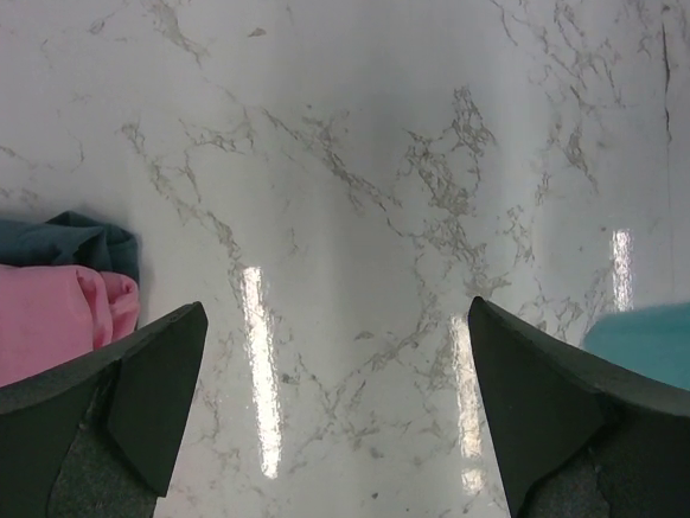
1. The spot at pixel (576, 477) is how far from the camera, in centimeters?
About 8.4 centimeters from the camera.
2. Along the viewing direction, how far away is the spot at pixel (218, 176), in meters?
I'd estimate 0.328 meters.
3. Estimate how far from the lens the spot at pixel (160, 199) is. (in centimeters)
I'd estimate 32.7 centimeters.
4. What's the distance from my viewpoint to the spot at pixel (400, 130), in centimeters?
The spot at pixel (400, 130) sits about 33.3 centimeters away.
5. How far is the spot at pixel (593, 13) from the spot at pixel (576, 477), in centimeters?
They're about 36.0 centimeters apart.
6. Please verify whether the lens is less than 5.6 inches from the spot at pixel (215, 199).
No
